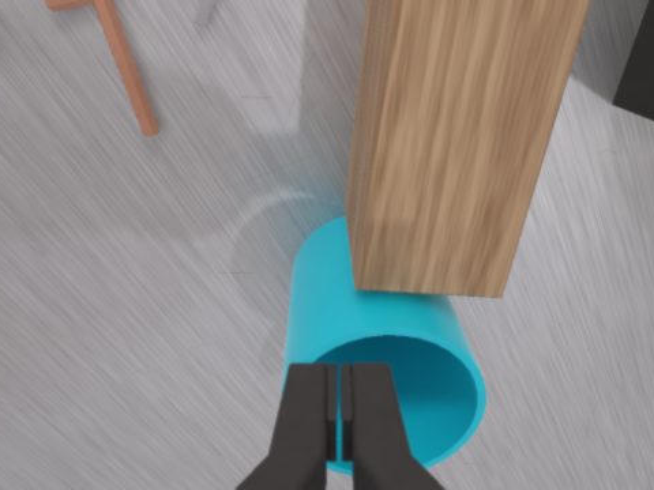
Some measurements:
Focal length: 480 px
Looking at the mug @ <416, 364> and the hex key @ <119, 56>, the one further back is the mug.
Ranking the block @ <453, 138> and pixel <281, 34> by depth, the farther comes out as pixel <281, 34>.
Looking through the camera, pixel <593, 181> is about 22.5 centimeters away.
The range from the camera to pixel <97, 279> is 24.5 centimeters.
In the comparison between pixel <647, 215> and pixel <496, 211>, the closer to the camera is pixel <496, 211>.
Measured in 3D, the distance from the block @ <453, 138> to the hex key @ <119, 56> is 13.5 centimeters.
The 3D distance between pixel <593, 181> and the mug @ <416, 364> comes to 11.9 centimeters.
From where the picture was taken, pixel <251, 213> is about 22.9 centimeters away.
